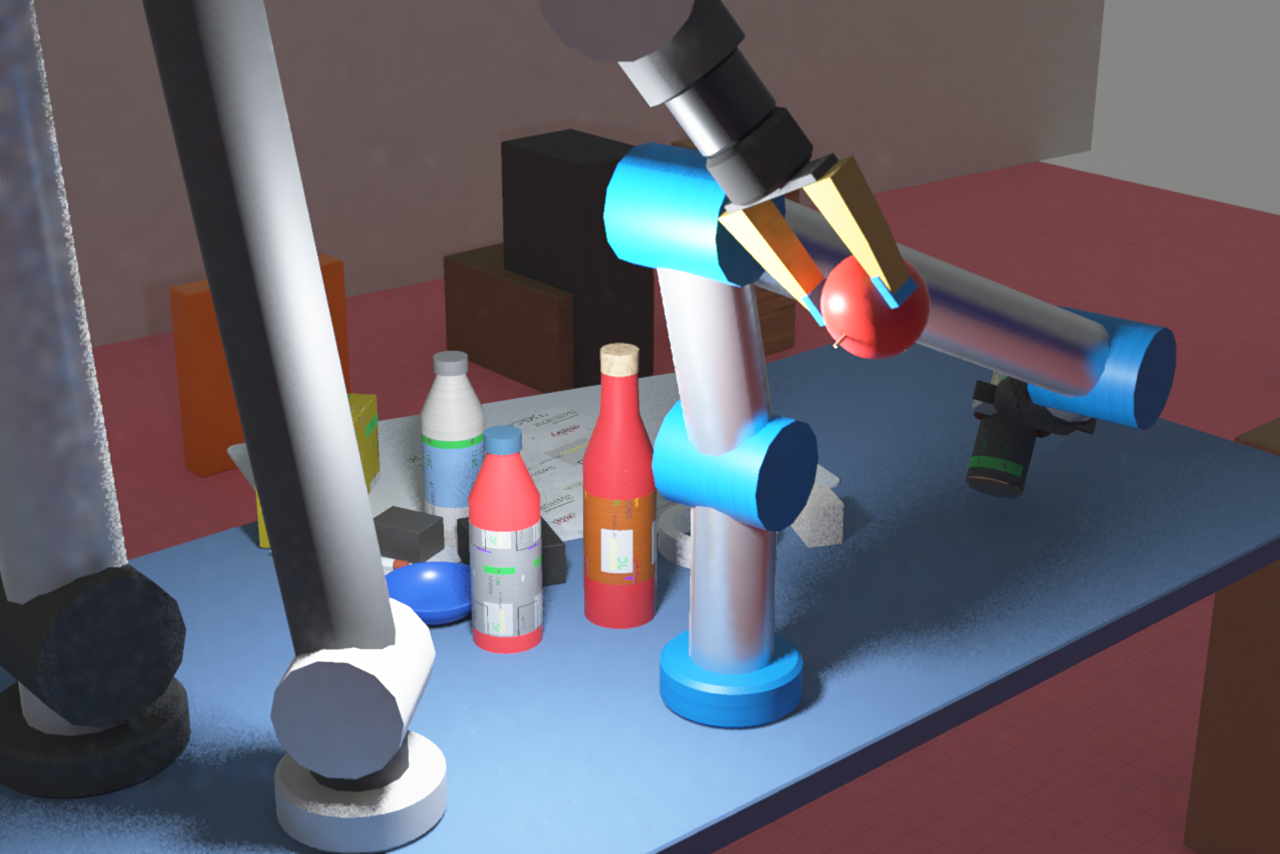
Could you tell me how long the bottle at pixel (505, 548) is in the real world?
Around 0.19 m.

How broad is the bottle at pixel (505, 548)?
Around 0.06 m.

